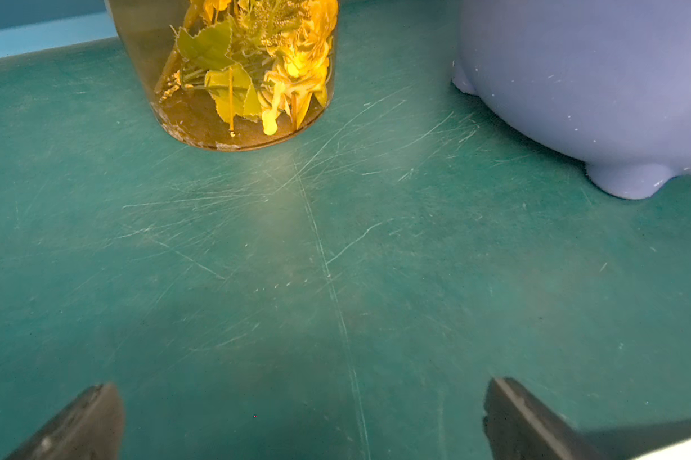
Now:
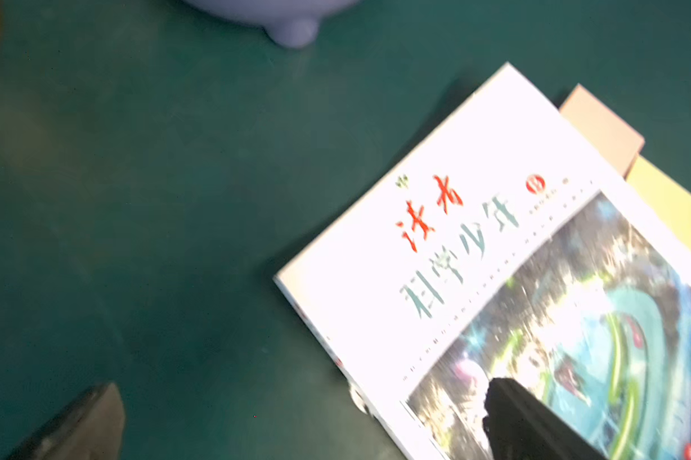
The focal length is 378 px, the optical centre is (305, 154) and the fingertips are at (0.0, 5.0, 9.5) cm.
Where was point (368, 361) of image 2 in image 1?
out of view
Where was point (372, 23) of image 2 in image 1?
out of view
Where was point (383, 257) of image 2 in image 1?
out of view
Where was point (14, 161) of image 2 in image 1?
[307, 201]
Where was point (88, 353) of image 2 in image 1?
[322, 424]
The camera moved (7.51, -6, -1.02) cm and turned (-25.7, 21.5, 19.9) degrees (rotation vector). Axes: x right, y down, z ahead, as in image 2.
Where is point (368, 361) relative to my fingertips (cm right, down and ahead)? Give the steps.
Match in image 1: out of view, so can't triangulate
Depth by eye ~ 18.3 cm
Right of the camera ~ 3.0 cm
Down from the camera ~ 9.4 cm
Offset = (right, down, depth) - fingertips = (3.0, 9.4, 18.3) - (0.0, 5.0, 9.5) = (3.0, 4.4, 8.8) cm
Between the fingers? no
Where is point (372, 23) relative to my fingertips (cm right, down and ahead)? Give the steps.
Match in image 1: out of view, so can't triangulate
Depth by eye ~ 25.0 cm
Right of the camera ~ 4.4 cm
Down from the camera ~ -8.1 cm
Offset = (right, down, depth) - fingertips = (4.4, -8.1, 25.0) - (0.0, 5.0, 9.5) = (4.4, -13.1, 15.5) cm
Between the fingers? no
